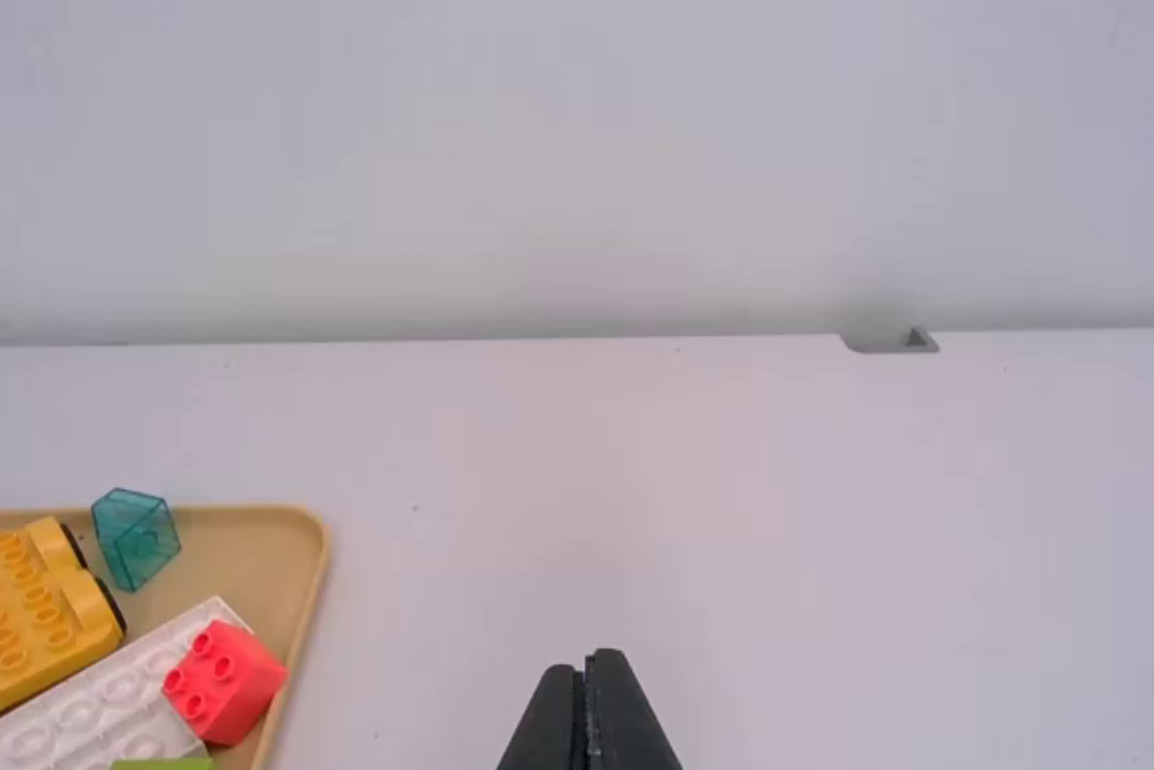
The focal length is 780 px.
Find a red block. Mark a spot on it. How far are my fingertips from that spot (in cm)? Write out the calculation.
Where the fingertips would meet: at (582, 701), depth ≈ 9.5 cm
Red block: at (225, 681), depth ≈ 28.5 cm
Ahead = object depth − fingertip depth = 28.5 − 9.5 = 19.0 cm
Right of the fingertips ≈ -13.1 cm
Down from the fingertips ≈ 6.2 cm
Distance = √(ahead² + right² + down²) = √(19.0² + (-13.1)² + 6.2²) = 23.9 cm
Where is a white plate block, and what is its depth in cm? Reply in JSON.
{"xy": [74, 755], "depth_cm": 26.8}
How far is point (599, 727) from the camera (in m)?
0.074
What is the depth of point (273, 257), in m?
0.554
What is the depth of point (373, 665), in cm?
32.5
